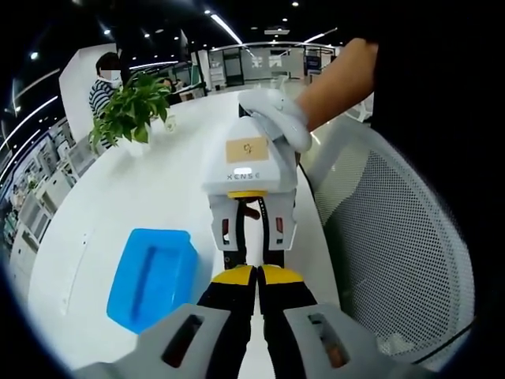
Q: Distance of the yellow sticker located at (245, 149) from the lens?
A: I'd say 10 cm.
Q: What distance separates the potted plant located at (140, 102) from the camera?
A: Looks like 42 cm.
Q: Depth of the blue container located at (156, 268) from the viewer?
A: The depth is 22 cm.
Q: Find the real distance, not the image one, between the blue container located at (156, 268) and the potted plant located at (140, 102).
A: The distance is about 54 cm.
